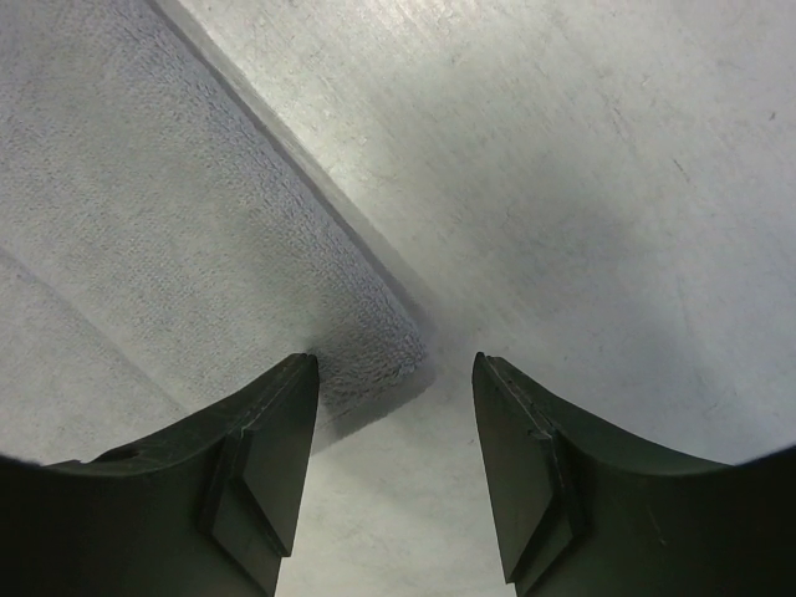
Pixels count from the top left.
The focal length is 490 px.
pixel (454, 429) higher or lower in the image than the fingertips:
lower
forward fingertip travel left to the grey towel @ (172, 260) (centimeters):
3.0
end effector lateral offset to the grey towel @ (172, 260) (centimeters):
7.0 left
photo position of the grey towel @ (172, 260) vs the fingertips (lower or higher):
higher
